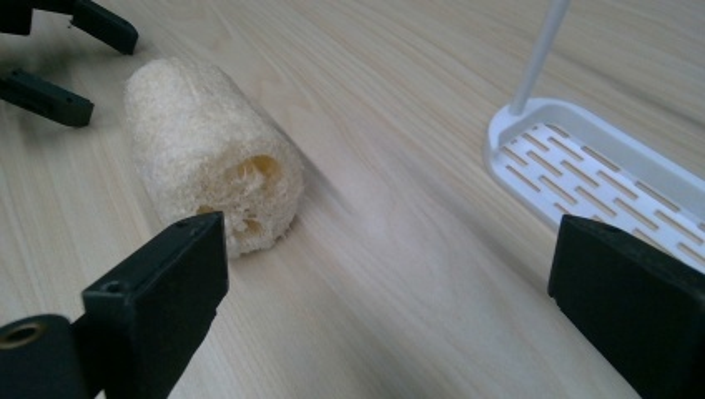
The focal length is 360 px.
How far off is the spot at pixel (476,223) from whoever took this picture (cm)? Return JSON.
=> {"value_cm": 18.1}
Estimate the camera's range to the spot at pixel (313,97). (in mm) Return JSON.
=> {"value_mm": 243}
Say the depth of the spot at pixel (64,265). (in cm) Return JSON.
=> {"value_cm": 18.2}
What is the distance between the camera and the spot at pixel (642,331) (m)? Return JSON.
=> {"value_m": 0.067}
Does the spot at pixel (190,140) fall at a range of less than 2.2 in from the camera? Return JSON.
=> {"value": false}
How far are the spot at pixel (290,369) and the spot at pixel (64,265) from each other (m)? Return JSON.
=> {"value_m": 0.131}
